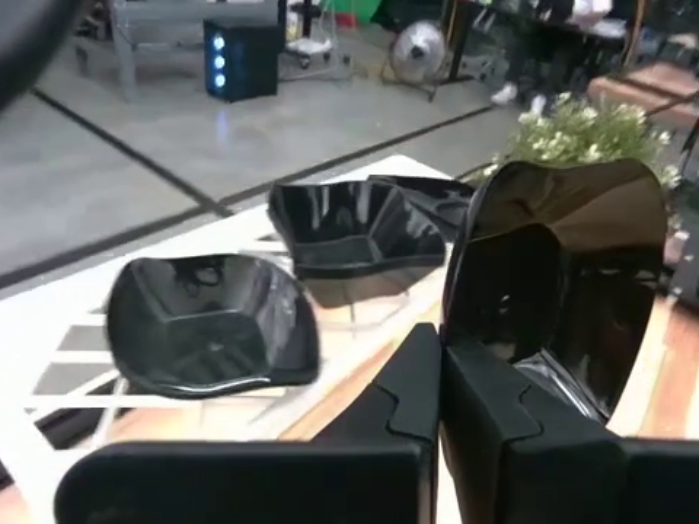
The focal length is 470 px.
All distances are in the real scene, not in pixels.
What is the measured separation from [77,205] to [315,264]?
219.5cm

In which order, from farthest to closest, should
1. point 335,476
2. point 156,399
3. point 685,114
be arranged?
point 685,114
point 156,399
point 335,476

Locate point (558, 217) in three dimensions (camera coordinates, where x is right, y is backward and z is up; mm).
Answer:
(56, -122, 12)

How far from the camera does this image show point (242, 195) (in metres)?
2.40

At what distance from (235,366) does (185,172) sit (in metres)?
2.49

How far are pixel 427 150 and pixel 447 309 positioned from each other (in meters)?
3.15

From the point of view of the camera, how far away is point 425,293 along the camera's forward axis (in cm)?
28.6

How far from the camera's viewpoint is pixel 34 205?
207.7cm

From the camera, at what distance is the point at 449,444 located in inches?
3.51

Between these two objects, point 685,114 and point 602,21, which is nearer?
point 685,114

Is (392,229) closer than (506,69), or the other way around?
(392,229)

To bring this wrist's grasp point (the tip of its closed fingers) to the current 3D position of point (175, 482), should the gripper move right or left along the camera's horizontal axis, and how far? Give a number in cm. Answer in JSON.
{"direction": "left", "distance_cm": 3.4}

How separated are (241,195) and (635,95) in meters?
1.77

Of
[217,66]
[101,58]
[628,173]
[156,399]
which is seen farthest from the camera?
[101,58]

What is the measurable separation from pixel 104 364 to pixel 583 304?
0.688 ft

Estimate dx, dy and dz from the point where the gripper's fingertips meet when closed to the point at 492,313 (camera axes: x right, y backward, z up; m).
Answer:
(0.017, -0.013, 0.007)

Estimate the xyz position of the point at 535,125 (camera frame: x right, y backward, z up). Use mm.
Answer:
(199, -489, 146)

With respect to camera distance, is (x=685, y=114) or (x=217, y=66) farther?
(x=217, y=66)

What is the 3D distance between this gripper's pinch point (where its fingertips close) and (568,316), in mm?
51

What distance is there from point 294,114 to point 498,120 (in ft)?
5.56

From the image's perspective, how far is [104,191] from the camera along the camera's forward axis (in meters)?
2.24

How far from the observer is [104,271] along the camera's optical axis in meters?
0.27

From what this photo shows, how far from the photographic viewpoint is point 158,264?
0.813 feet

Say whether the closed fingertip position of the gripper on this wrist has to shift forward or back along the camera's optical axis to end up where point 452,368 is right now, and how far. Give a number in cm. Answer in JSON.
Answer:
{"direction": "back", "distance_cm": 2.4}

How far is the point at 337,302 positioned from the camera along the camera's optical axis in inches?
10.05

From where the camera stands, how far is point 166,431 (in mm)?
206

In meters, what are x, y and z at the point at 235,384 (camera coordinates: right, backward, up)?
(-0.046, -0.195, -0.050)
